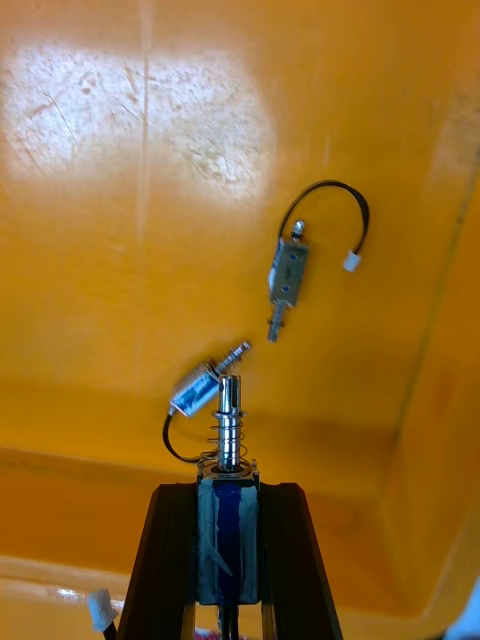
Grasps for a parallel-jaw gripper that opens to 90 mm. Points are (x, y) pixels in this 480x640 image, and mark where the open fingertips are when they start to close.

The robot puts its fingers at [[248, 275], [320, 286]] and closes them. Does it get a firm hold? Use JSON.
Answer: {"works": true}

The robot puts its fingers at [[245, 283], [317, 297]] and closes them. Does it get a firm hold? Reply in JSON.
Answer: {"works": true}

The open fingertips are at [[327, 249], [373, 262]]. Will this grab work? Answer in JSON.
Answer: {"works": true}

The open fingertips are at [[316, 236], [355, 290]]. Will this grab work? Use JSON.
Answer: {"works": false, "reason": "blocked"}

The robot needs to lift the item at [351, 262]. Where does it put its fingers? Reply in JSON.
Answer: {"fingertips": [[331, 226], [368, 282]]}

